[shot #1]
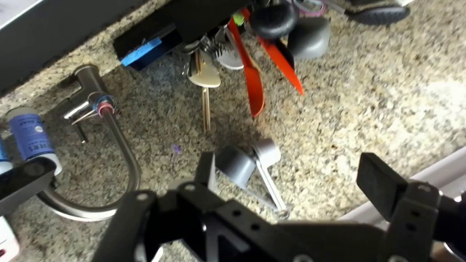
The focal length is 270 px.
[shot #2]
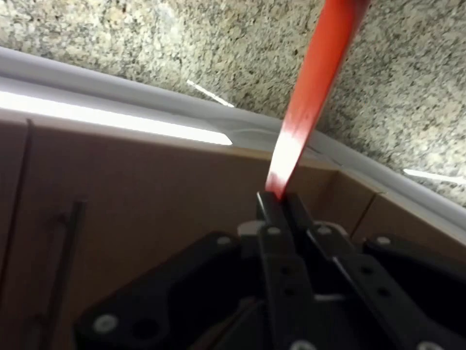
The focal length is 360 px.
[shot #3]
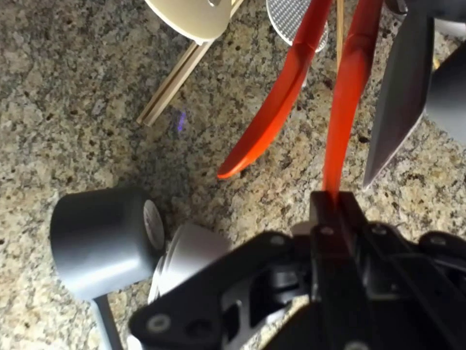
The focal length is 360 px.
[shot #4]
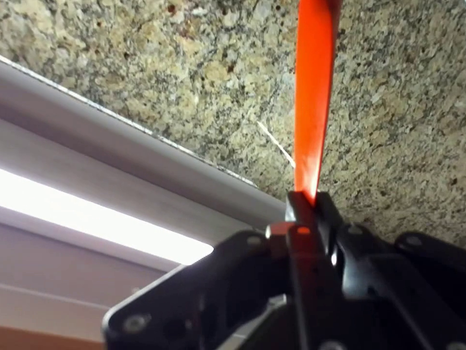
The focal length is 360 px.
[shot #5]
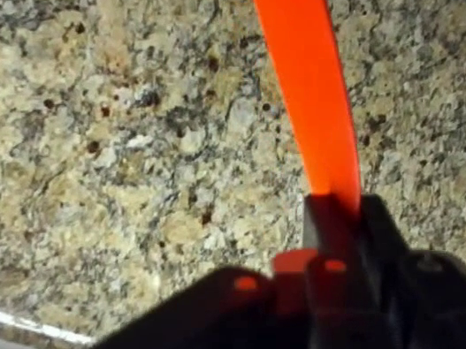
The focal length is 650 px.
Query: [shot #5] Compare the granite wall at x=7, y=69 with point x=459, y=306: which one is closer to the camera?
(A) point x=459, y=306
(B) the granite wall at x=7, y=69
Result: A
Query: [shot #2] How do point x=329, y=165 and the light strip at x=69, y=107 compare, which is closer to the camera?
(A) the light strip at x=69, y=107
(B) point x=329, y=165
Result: A
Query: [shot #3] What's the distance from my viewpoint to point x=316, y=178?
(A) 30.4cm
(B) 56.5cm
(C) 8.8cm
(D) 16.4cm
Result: A
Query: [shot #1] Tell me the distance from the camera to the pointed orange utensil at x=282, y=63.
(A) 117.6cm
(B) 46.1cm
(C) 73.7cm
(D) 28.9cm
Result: B
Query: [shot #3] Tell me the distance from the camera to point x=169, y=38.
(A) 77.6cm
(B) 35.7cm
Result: B
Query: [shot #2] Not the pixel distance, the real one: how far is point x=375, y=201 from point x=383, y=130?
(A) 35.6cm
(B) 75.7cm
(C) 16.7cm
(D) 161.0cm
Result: A
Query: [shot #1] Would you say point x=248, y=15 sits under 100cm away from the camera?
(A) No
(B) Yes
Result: B
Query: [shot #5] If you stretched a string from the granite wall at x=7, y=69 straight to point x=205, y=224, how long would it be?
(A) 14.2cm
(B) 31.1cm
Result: A
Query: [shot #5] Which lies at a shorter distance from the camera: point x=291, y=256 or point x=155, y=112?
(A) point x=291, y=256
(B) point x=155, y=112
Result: A
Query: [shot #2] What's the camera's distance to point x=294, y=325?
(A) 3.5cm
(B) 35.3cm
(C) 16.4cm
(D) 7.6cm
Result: D
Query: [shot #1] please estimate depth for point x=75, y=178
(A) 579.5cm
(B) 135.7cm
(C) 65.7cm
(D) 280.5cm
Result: C
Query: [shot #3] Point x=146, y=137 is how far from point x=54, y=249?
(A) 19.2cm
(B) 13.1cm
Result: B
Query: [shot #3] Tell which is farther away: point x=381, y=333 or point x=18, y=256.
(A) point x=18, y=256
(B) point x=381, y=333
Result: A
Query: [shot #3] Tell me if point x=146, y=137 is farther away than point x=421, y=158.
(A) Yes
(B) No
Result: A
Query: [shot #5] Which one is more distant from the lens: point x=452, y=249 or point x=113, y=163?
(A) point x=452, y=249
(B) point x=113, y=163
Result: A
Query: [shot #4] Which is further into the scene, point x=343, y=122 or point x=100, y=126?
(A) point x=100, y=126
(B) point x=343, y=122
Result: B
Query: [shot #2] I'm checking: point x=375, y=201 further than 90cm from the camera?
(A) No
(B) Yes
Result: A
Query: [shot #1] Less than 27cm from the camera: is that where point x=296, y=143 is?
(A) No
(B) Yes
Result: A
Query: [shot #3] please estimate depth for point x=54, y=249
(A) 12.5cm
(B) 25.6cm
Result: B
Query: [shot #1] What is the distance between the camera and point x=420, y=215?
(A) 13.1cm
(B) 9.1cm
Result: B
